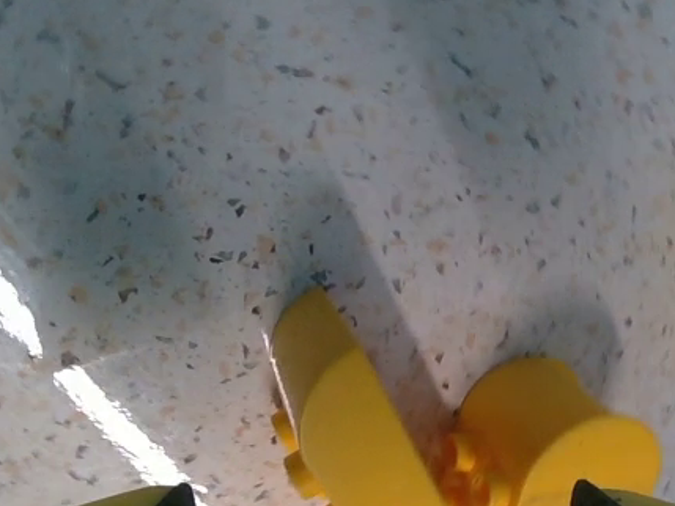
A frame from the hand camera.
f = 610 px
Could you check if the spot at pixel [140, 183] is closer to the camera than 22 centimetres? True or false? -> true
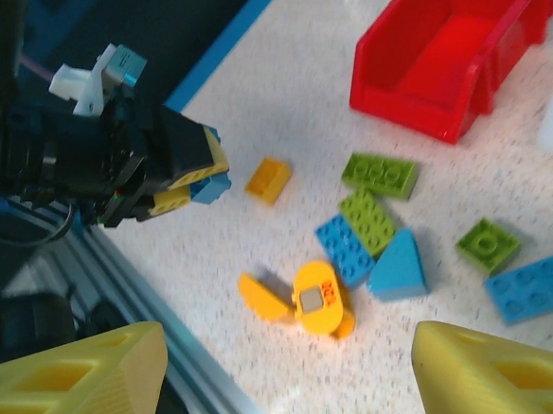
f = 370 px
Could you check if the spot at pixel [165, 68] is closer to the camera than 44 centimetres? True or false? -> false
